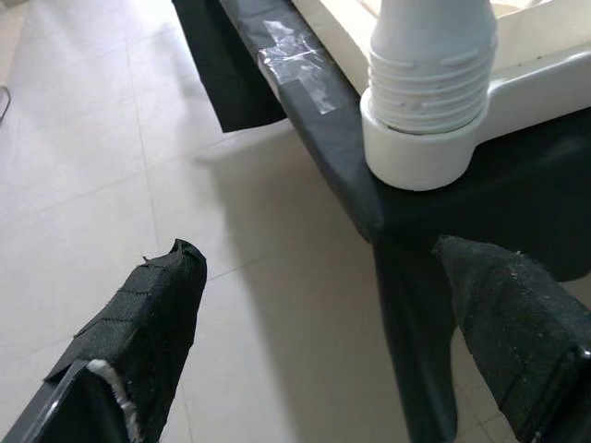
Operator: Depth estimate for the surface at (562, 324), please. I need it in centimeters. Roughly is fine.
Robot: 6 centimeters.
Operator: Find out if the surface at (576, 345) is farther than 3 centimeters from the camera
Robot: Yep.
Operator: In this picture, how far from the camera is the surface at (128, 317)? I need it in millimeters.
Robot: 66 millimeters.
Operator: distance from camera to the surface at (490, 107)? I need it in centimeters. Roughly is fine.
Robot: 19 centimeters.
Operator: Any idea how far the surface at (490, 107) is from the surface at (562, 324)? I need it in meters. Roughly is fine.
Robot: 0.15 meters.
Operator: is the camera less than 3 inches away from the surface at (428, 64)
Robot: Nope.
